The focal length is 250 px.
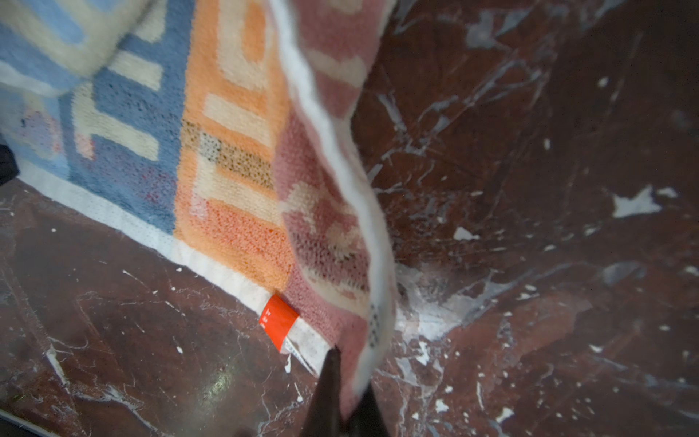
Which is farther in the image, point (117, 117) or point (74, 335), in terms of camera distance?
point (74, 335)

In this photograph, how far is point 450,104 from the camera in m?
0.079

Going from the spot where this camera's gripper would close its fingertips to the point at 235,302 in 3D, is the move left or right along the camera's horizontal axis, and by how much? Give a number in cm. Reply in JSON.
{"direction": "left", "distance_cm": 5.5}

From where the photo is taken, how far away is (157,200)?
114 millimetres

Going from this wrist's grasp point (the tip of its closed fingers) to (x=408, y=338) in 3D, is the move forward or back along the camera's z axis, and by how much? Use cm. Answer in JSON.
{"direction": "forward", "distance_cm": 1.9}

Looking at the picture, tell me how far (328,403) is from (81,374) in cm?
25.2

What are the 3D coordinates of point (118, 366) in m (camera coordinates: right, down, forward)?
(-0.162, 0.100, 0.179)

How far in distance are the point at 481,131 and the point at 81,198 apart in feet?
0.602

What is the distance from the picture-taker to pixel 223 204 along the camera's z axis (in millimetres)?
107

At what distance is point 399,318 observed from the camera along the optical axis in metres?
0.111

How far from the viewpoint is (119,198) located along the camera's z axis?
0.119m

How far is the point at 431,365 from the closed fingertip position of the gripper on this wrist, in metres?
0.050

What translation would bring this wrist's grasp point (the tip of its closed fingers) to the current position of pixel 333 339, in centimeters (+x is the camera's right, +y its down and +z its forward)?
(-0.2, -0.4, 0.7)

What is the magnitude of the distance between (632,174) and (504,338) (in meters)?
0.069

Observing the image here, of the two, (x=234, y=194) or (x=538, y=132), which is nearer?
(x=538, y=132)

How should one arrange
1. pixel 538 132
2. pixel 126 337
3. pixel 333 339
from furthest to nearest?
1. pixel 126 337
2. pixel 333 339
3. pixel 538 132

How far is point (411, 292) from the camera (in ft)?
0.345

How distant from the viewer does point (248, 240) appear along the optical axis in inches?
4.36

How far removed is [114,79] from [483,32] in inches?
5.30

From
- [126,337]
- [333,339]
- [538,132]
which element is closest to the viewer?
[538,132]

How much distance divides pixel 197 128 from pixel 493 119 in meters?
0.108

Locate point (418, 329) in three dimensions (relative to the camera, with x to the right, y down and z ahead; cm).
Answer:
(3.5, 4.6, 11.1)

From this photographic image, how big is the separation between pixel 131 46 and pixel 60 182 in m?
0.081

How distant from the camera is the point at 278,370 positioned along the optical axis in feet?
0.463

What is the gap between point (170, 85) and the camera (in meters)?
0.094

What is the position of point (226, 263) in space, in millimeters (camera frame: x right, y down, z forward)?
(-55, 20, 120)

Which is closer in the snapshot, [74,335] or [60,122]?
[60,122]
